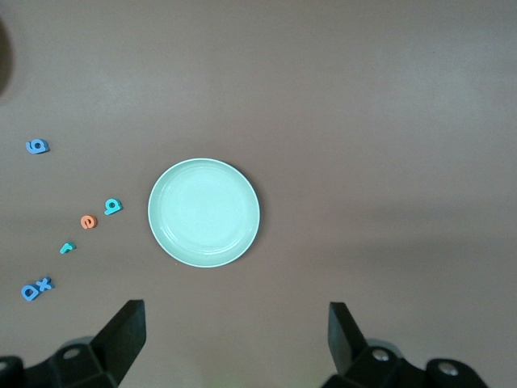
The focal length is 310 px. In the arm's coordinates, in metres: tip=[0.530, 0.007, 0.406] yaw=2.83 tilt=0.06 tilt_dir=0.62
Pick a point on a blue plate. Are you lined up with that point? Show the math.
Blue plate: at (203, 212)
Where the gripper would land: (260, 191)
Gap right in the picture ~ -0.103 m
Gap up in the picture ~ -0.037 m
Picture right, in the arm's axes = (cos(yaw), sin(yaw)) = (cos(2.83), sin(2.83)) = (-0.952, 0.307)
Picture up, in the arm's axes = (-sin(yaw), cos(yaw)) = (-0.307, -0.952)
Move = gap right * picture right + gap up * picture up = -0.103 * (-0.952, 0.307) + (-0.037) * (-0.307, -0.952) = (0.109, 0.004) m
New position = tip + move = (0.530, 0.007) + (0.109, 0.004) = (0.639, 0.011) m
Distance to move = sqrt(0.109**2 + 0.004**2) = 0.109 m
Lined up (within 0.02 m)? 0.109 >= 0.02, so no
